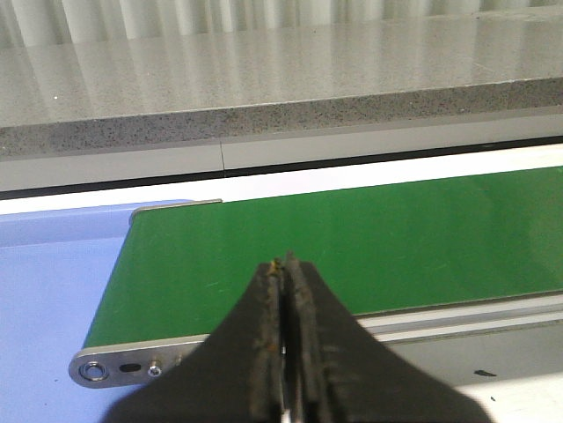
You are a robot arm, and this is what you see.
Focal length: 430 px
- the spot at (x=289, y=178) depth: 54.7 cm
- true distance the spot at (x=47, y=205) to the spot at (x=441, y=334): 46.2 cm
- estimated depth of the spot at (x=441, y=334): 25.5 cm
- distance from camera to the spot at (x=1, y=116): 54.2 cm
